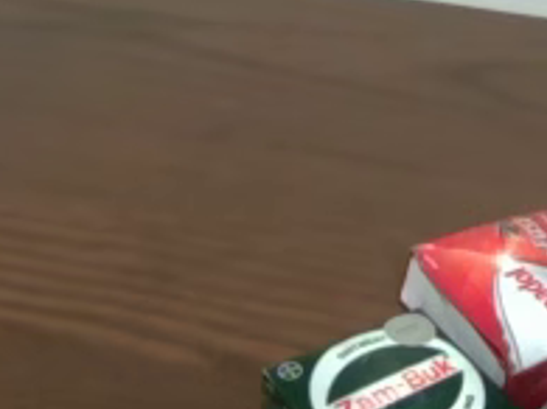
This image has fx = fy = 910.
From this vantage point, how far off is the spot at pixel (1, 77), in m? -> About 0.512 m
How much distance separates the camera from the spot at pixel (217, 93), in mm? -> About 501 mm
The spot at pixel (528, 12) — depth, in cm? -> About 57.3 cm
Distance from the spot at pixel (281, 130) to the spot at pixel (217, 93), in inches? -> About 1.9 in
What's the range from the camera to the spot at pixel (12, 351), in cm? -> About 34.9 cm
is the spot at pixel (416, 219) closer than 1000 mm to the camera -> Yes
